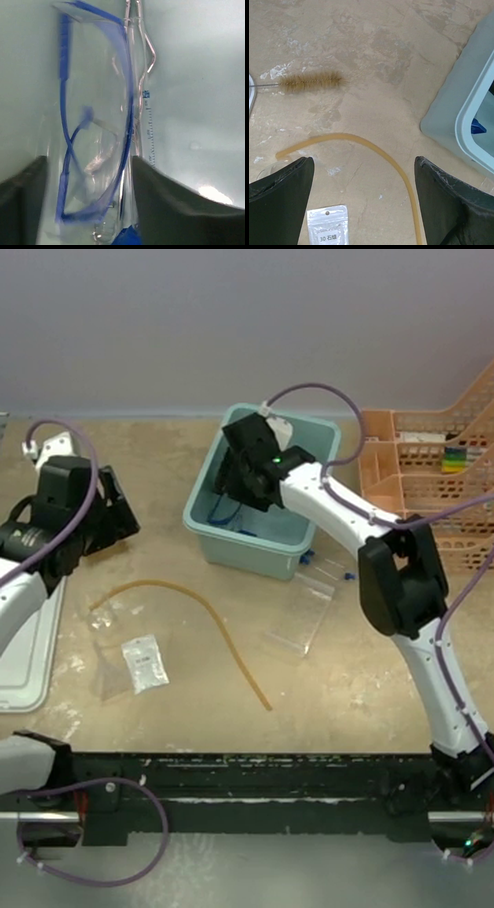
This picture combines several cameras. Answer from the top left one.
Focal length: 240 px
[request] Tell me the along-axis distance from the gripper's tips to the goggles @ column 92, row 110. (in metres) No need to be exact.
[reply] 0.05 m along the approach axis.
